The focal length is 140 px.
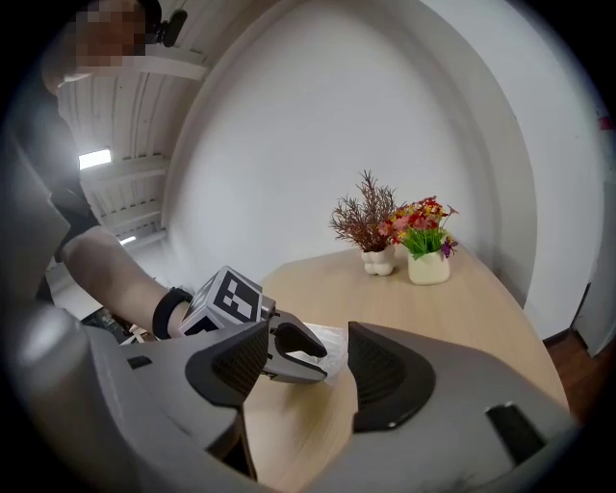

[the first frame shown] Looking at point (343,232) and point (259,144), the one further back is point (259,144).
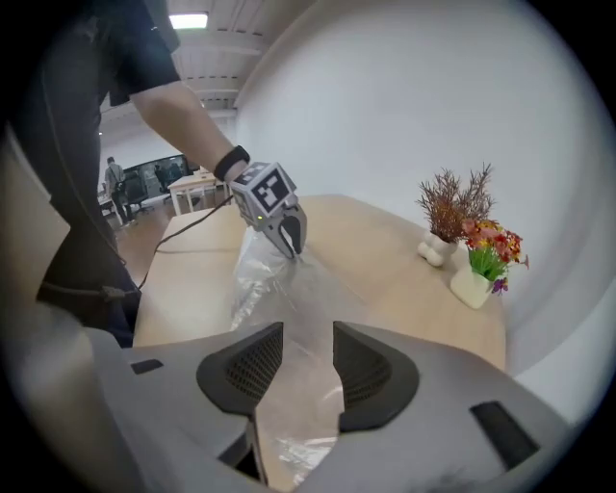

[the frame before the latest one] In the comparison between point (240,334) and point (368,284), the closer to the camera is point (240,334).
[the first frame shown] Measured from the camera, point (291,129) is 73.5 cm away.
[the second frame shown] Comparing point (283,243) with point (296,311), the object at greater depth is point (283,243).
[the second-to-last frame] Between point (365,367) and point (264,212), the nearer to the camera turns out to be point (365,367).
